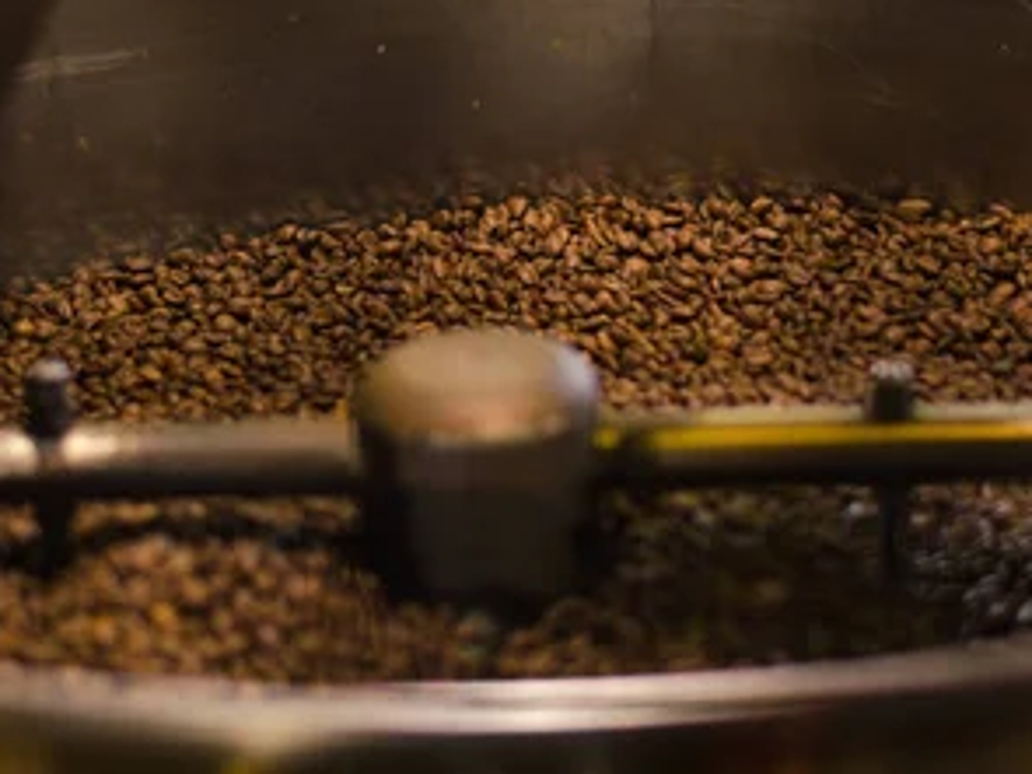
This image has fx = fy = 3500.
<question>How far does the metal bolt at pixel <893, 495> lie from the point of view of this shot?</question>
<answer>106.8 centimeters</answer>
